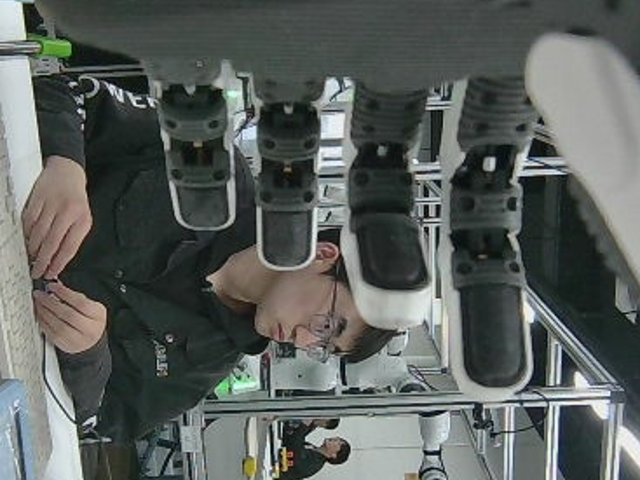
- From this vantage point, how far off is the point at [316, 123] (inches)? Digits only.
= 7.9
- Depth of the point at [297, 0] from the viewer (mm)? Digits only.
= 87
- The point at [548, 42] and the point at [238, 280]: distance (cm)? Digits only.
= 124.8
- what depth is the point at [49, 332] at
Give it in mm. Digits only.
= 995
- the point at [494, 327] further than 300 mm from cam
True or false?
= False.
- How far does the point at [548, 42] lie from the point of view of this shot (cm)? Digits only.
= 8.8
